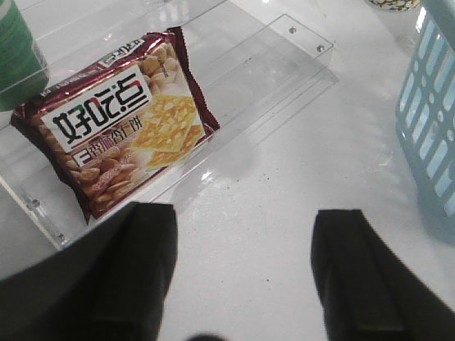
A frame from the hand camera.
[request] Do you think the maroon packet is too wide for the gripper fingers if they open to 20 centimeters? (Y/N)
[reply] N
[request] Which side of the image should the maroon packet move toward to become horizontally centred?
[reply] Right
